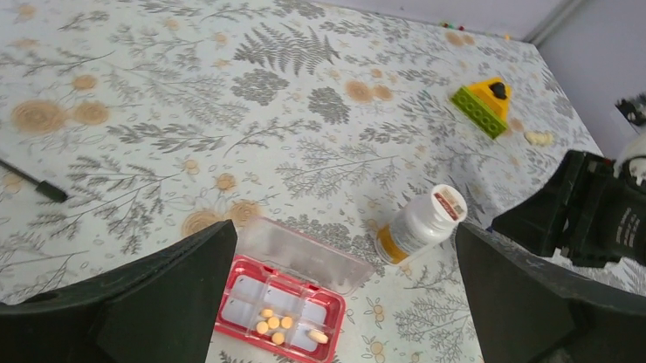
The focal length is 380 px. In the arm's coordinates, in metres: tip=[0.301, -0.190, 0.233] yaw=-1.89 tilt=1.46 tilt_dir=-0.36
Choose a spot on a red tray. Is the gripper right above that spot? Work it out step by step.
Red tray: at (239, 309)
Going straight down, the gripper lands at: (249, 332)
Gap right in the image ≈ -0.009 m
Gap up in the image ≈ 0.021 m
Image right, in the arm's axes = (cos(yaw), sin(yaw)) = (cos(-1.89), sin(-1.89)) = (-0.314, -0.949)
Image up, in the arm's axes = (-sin(yaw), cos(yaw)) = (0.949, -0.314)
Move = gap right × image right + gap up × image up = -0.009 × (-0.314, -0.949) + 0.021 × (0.949, -0.314) = (0.023, 0.002) m
New position = tip + move = (0.301, -0.190) + (0.023, 0.002) = (0.324, -0.188) m
Length of the move = √(0.023² + 0.002²) = 0.023 m
Lined up (within 0.02 m)? 0.023 ≥ 0.02, so no
